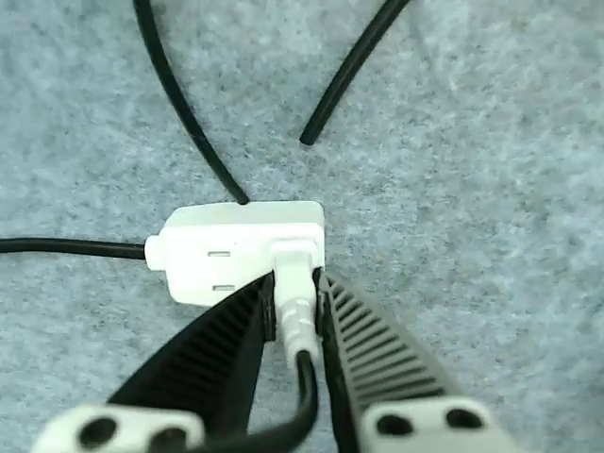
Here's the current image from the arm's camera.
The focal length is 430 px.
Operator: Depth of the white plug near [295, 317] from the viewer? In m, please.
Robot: 0.112
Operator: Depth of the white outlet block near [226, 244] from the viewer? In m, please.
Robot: 0.145
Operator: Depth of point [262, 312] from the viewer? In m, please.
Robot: 0.119
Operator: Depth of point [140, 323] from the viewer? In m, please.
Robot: 0.183
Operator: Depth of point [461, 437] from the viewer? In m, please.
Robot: 0.072
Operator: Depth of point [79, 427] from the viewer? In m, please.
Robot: 0.071
